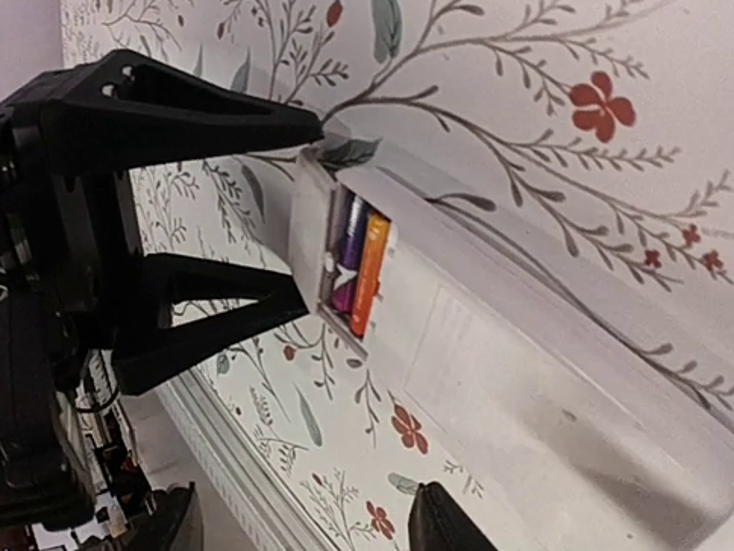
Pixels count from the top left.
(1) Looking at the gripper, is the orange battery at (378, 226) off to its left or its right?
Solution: right
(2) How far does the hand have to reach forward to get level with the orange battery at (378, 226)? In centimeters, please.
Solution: about 6.0cm
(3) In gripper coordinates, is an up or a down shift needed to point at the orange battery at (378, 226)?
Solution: up
